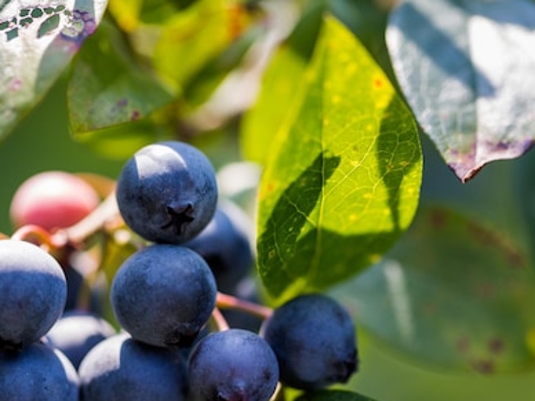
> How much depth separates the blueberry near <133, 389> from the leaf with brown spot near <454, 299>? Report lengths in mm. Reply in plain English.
The leaf with brown spot near <454, 299> is farther by 61 mm.
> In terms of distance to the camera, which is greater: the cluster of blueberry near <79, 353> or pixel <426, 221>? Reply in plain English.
It's pixel <426, 221>.
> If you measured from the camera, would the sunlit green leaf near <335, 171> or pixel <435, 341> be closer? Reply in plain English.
Going with the sunlit green leaf near <335, 171>.
